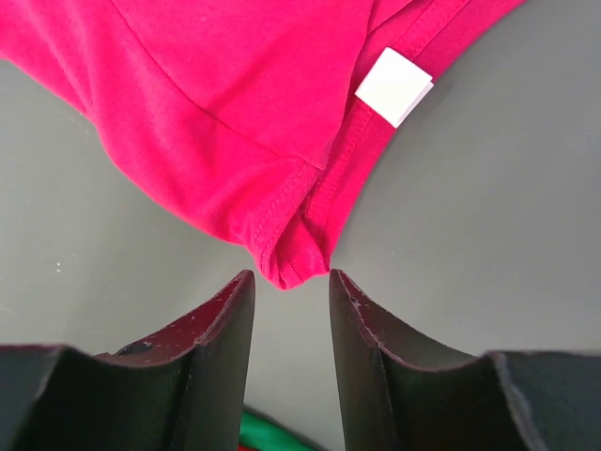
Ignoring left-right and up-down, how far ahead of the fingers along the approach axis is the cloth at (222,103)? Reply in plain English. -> About 8.5 cm along the axis.
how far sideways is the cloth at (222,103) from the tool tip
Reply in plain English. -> 3.5 cm left, more or less.
